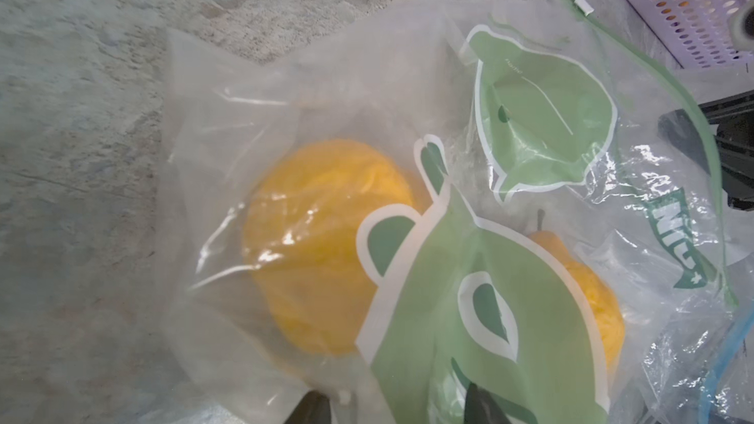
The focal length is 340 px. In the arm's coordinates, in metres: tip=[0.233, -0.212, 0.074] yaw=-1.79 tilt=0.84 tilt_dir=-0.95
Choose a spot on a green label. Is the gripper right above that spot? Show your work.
Green label: at (543, 105)
Going straight down, the gripper lands at: (400, 400)
Error right in the image ≈ 0.105 m
Error up in the image ≈ 0.111 m
Image right, in the arm's axes = (cos(yaw), sin(yaw)) = (cos(-1.79), sin(-1.79)) = (-0.217, -0.976)
Image up, in the arm's axes = (-sin(yaw), cos(yaw)) = (0.976, -0.217)
Move = error right × image right + error up × image up = 0.105 × (-0.217, -0.976) + 0.111 × (0.976, -0.217) = (0.086, -0.127) m
New position = tip + move = (0.233, -0.212) + (0.086, -0.127) = (0.319, -0.339) m
Length of the move = √(0.086² + (-0.127)²) = 0.153 m
Lined up (within 0.02 m)? 0.153 ≥ 0.02, so no
